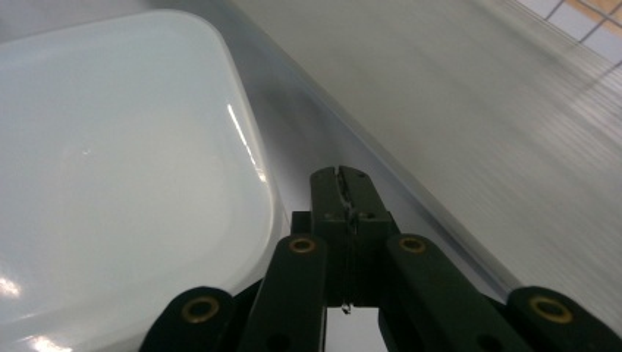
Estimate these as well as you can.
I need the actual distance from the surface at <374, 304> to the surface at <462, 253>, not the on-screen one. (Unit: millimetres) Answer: approximately 100 millimetres
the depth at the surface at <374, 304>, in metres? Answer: approximately 0.080 metres
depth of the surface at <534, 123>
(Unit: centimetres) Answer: approximately 17.5 centimetres
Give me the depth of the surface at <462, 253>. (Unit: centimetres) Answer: approximately 15.9 centimetres
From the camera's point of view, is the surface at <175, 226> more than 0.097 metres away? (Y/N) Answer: Y
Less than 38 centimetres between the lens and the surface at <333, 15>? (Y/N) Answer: Y
